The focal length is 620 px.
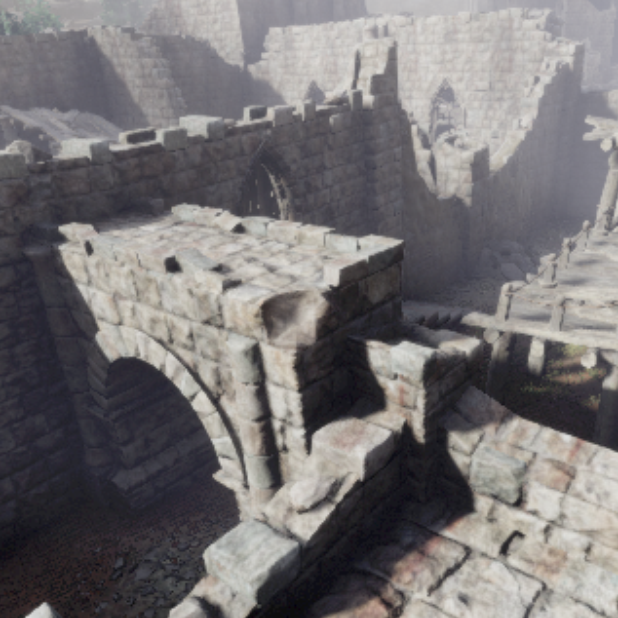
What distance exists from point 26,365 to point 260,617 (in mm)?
6401

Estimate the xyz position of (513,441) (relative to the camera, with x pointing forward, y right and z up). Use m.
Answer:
(7.07, 2.44, -1.58)

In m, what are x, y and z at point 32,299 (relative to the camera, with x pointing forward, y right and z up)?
(10.50, -4.30, 0.11)

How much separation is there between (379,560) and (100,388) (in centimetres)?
569

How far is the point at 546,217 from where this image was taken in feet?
93.8

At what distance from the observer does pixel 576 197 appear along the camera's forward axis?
29336 millimetres

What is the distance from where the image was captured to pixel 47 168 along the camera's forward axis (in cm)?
1037

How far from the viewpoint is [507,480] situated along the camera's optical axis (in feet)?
22.1

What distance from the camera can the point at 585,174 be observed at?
28.7 metres

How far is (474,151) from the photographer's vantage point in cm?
2069

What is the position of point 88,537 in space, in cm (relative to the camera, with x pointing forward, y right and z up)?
(1091, -369, -391)

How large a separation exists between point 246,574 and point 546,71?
26253mm

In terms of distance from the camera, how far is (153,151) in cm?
1167

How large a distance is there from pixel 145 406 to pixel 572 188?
2503 cm

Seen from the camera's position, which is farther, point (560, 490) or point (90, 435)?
point (90, 435)

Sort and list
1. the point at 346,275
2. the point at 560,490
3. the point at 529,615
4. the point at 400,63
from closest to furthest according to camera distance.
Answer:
the point at 529,615
the point at 560,490
the point at 346,275
the point at 400,63

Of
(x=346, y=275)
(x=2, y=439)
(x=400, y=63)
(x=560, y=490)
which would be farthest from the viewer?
(x=400, y=63)

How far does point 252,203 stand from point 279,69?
2548 centimetres

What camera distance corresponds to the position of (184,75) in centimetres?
3594

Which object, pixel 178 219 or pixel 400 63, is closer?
pixel 178 219

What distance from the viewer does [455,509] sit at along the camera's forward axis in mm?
7426

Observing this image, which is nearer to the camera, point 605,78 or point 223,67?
point 223,67

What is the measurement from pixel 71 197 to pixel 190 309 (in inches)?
157
